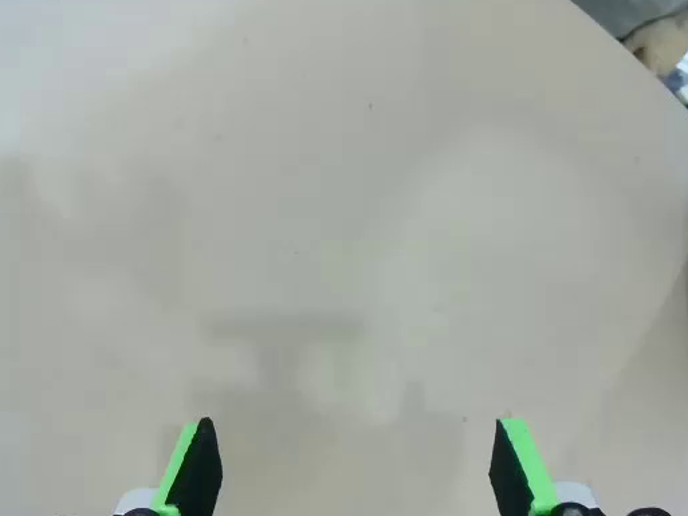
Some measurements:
Please compare pixel x=103, y=205 and pixel x=558, y=10 and say which is nearer to the camera. Format: JSON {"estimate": "pixel x=103, y=205"}
please estimate depth for pixel x=613, y=422
[millimeters] Format: JSON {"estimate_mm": 256}
Tell me which of pixel x=352, y=460 and pixel x=675, y=152 is more distant from the lens. Format: JSON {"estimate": "pixel x=675, y=152"}
How far is pixel x=116, y=229 from where the picture was taken? [millimeters] Format: JSON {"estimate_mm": 240}
Find the distance between pixel x=40, y=233 and the camera. [millimeters] Format: JSON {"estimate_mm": 233}
Any idea how far pixel x=675, y=152 is from pixel x=116, y=229? [millimeters] Format: JSON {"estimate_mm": 383}
In three-dimensional space, how far apart are pixel x=40, y=233 and pixel x=613, y=422? [millimeters] Format: JSON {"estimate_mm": 352}
